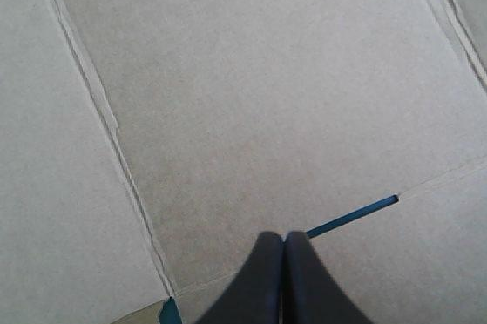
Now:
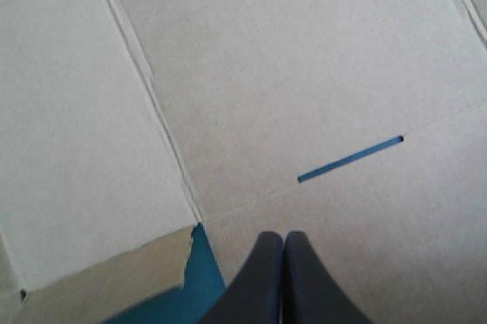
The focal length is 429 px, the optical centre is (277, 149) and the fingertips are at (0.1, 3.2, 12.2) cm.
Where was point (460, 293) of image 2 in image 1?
out of view
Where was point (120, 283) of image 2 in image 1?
out of view
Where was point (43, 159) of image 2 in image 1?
out of view
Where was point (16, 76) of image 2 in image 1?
out of view
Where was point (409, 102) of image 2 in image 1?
[402, 156]
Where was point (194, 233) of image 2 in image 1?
[165, 310]
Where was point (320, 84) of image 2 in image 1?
[304, 136]
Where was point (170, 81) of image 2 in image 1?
[138, 133]
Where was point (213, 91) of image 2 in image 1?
[186, 145]
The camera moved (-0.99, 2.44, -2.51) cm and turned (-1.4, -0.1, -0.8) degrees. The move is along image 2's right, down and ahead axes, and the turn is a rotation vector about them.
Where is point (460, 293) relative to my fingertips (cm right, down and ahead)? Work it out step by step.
Match in image 1: out of view, so can't triangulate
Estimated depth ≈ 22.6 cm
Right of the camera ≈ 9.5 cm
Down from the camera ≈ 7.5 cm
From the fingertips = (right, down, depth) - fingertips = (9.5, 7.5, 22.6) - (0.1, 3.2, 12.2) = (9.4, 4.3, 10.4) cm
If I closed now, would that point be between the fingertips? no
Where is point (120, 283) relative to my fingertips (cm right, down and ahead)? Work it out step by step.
Match in image 1: out of view, so can't triangulate
Estimated depth ≈ 20.6 cm
Right of the camera = (x - centre x) · depth / focal length = (120 - 277) · 20.6 / 429 = -7.5 cm
Down from the camera = (y - centre y) · depth / focal length = (283 - 149) · 20.6 / 429 = 6.4 cm
From the fingertips = (right, down, depth) - fingertips = (-7.5, 6.4, 20.6) - (0.1, 3.2, 12.2) = (-7.6, 3.2, 8.4) cm
If I closed now, would that point be between the fingertips? no
